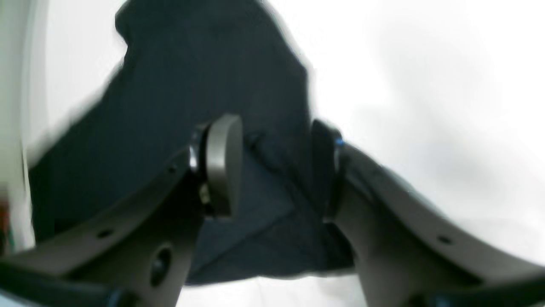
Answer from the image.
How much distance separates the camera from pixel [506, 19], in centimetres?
about 15.5cm
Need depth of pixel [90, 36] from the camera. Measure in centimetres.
about 47.5cm
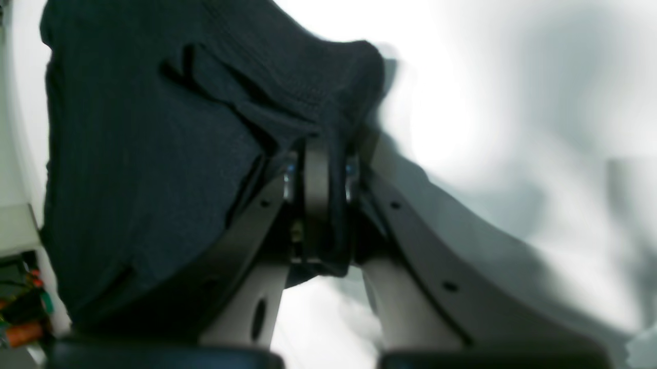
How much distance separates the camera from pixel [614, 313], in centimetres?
about 8.5cm
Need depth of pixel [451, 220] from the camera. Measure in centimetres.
about 10.8cm
